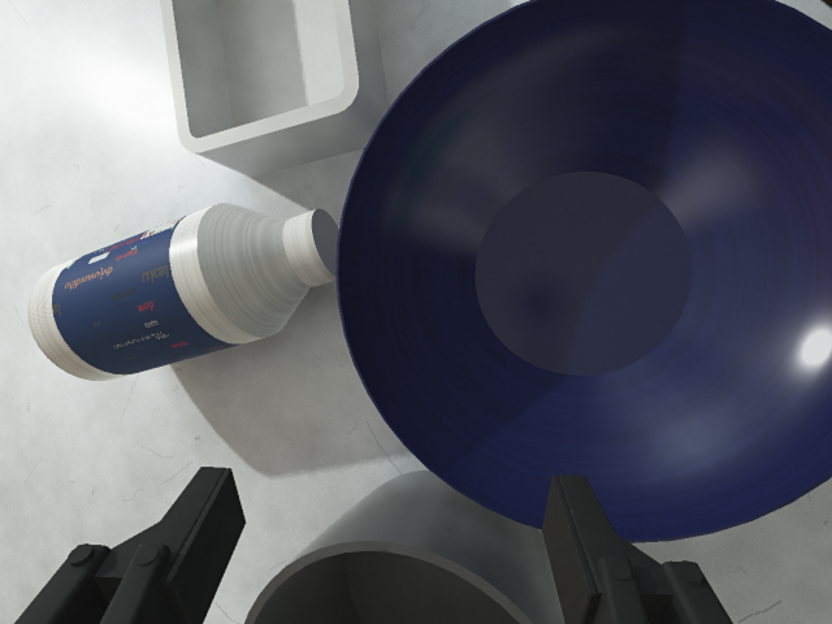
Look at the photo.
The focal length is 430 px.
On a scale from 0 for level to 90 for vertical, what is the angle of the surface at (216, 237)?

39 deg.

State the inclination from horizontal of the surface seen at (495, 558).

87 deg.

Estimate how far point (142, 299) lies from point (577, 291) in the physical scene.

17.4 centimeters.

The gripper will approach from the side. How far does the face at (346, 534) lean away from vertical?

2 deg.

